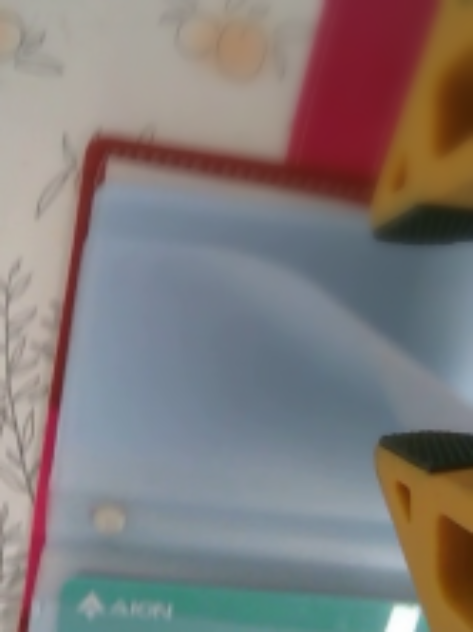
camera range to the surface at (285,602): 11.0 centimeters
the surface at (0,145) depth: 11.8 centimeters
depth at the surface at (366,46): 11.6 centimeters
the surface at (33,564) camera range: 11.5 centimeters
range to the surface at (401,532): 8.0 centimeters
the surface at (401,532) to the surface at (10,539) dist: 8.2 centimeters
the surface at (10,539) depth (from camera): 11.5 centimeters
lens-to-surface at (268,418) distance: 12.2 centimeters
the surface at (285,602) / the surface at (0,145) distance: 11.2 centimeters
